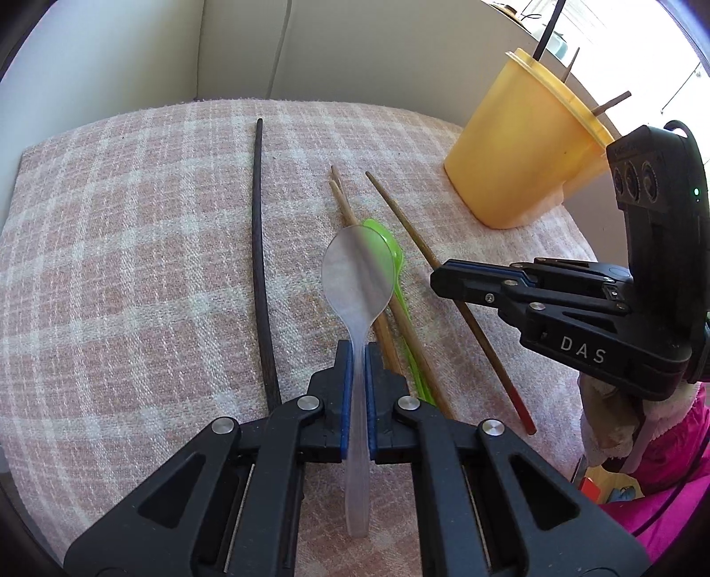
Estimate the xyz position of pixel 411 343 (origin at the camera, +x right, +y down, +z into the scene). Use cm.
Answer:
(2.8, 3.2, 13.7)

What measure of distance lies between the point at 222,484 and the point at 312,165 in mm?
175

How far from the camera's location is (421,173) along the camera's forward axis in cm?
20.9

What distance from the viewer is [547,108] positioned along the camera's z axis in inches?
4.54

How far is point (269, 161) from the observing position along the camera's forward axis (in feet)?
0.514

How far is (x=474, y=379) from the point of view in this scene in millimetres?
144

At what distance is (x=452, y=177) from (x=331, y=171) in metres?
0.111

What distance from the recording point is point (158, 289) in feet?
0.336

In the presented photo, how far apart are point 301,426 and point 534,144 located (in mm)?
202

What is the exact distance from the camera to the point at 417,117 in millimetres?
261

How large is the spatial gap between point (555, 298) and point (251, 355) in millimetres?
133

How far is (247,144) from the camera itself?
0.157 meters

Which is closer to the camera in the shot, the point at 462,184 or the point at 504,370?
the point at 504,370

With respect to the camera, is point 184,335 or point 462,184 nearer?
point 184,335

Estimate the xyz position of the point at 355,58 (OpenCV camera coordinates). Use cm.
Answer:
(-0.1, -30.5, 28.3)

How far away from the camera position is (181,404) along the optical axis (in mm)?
88

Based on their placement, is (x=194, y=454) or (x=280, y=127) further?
(x=280, y=127)
